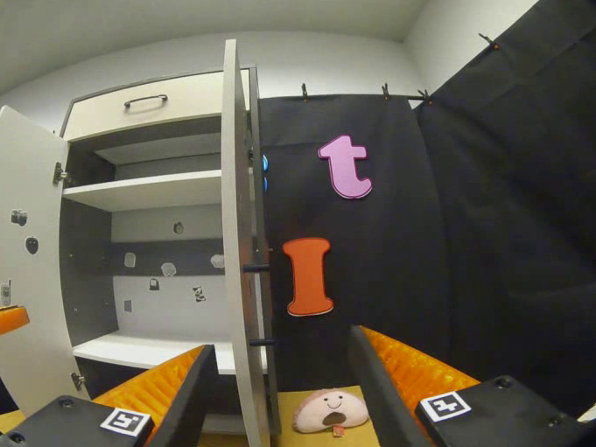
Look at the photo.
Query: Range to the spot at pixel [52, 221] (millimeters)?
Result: 313 millimeters
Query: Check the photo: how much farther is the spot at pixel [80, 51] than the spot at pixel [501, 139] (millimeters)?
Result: 718 millimeters
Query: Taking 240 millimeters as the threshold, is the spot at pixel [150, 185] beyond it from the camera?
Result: yes
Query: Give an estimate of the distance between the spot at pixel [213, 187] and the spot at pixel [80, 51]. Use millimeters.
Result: 2118 millimeters
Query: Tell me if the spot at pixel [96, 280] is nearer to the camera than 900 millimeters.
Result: yes
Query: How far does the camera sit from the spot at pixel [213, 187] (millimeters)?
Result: 398 millimeters
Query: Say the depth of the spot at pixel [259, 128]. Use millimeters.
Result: 377 millimeters
